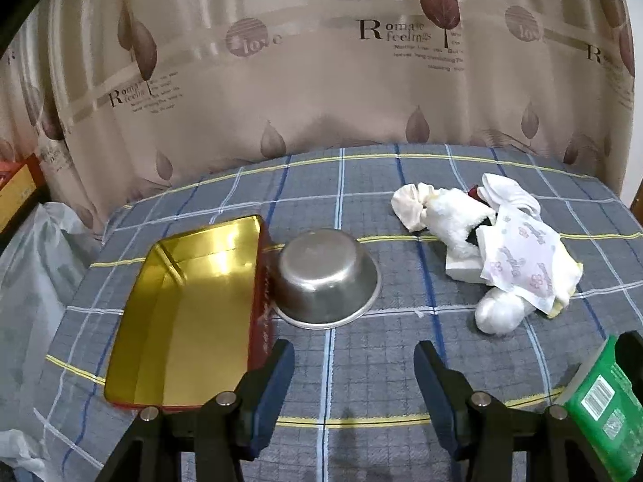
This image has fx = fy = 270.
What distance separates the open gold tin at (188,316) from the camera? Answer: 286 millimetres
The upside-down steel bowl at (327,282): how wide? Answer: 115 millimetres
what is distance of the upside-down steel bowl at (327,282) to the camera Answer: 259 millimetres
